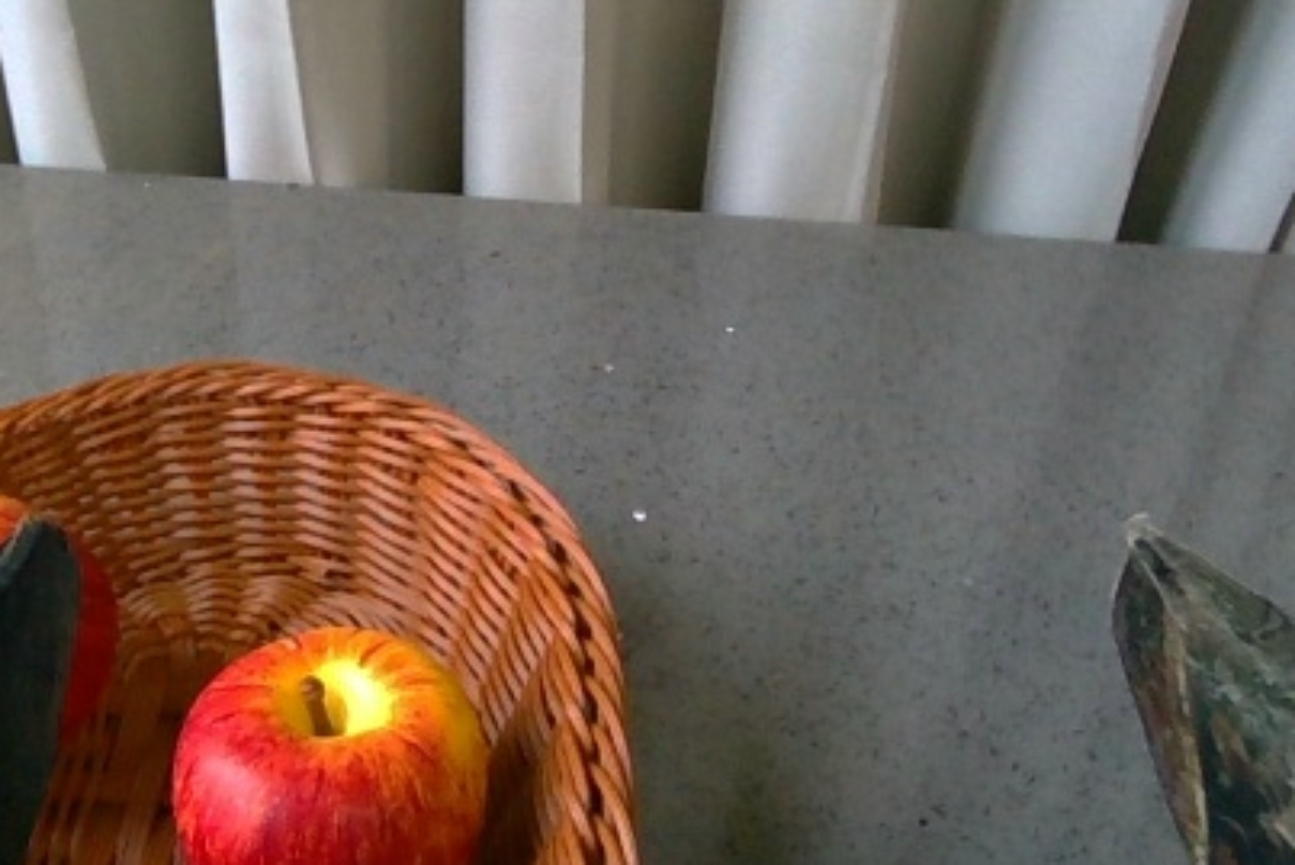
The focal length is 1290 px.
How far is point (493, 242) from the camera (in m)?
0.658
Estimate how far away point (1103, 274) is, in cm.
63.8
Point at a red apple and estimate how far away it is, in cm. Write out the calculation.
Position in the image: (329, 776)
Opposite edges: (175, 794), (483, 794)
Size in the image = 483 - 175 = 308 px
True size ≈ 6.9 cm
Distance from the camera = focal length * true size / size in the image = 1290 * 6.9 / 308 = 28.9 cm
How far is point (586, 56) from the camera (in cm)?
64.0
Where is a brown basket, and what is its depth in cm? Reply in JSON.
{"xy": [252, 503], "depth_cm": 43.0}
